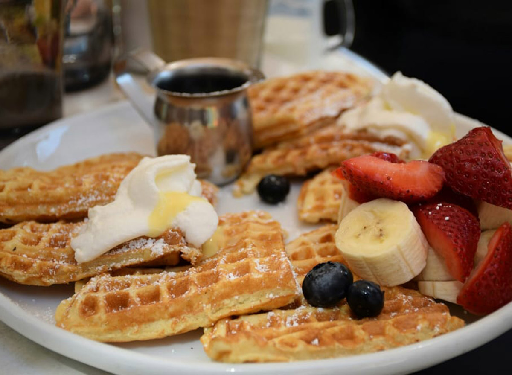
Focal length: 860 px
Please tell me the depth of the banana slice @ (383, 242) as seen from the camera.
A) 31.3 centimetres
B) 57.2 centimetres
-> A) 31.3 centimetres
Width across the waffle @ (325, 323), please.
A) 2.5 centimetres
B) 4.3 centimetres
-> B) 4.3 centimetres
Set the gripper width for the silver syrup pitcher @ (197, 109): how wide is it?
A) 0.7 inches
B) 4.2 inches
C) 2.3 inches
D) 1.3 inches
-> C) 2.3 inches
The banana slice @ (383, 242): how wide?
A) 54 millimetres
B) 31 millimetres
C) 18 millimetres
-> B) 31 millimetres
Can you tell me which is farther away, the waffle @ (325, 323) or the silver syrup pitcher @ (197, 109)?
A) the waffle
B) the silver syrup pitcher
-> B) the silver syrup pitcher
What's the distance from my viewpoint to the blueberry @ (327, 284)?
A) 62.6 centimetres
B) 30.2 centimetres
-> B) 30.2 centimetres
